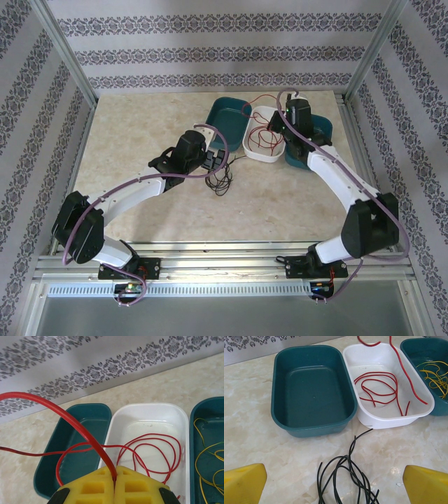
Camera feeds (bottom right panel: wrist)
What would you say the width of the empty teal tray @ column 315, row 429 is? Report lengths in centimeters. Tell me briefly.
Measured across, the empty teal tray @ column 315, row 429 comes to 16.4 cm.
